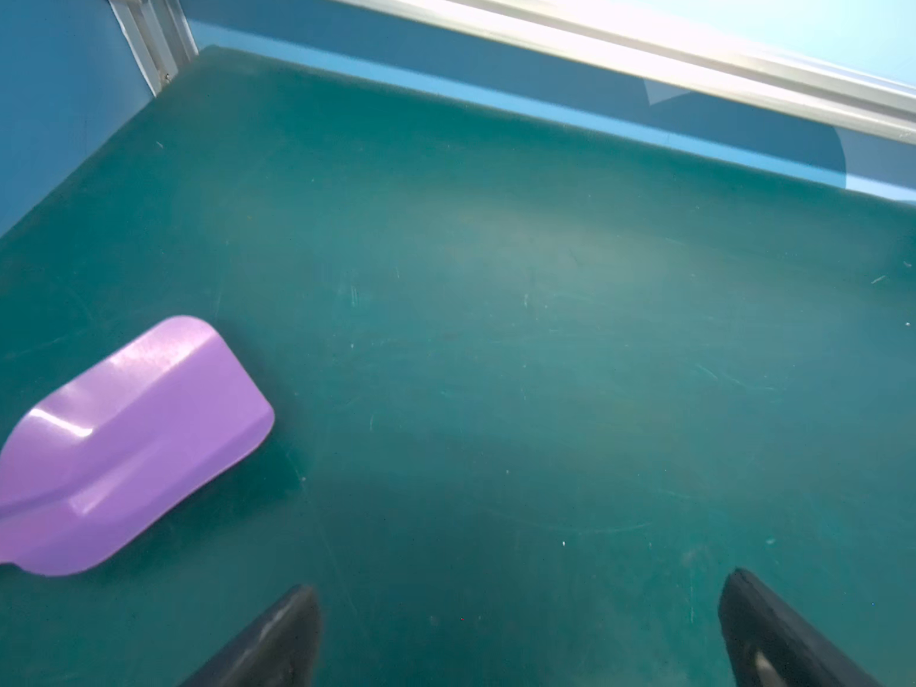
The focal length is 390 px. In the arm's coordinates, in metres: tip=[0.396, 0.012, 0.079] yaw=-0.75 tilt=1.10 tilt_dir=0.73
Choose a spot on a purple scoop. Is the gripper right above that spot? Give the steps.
Purple scoop: at (126, 452)
Going straight down, the gripper lands at: (472, 635)
Gap right in the image ≈ -0.130 m
Gap up in the image ≈ 0.050 m
Image right, in the arm's axes = (cos(yaw), sin(yaw)) = (cos(-0.75), sin(-0.75)) = (0.732, -0.682)
Image up, in the arm's axes = (-sin(yaw), cos(yaw)) = (0.682, 0.732)
Move = gap right × image right + gap up × image up = -0.130 × (0.732, -0.682) + 0.050 × (0.682, 0.732) = (-0.061, 0.125) m
Target = tip + move = (0.396, 0.012) + (-0.061, 0.125) = (0.335, 0.137) m
Length of the move = √((-0.061)² + 0.125²) = 0.139 m
Lined up (within 0.02 m)? 0.139 ≥ 0.02, so no
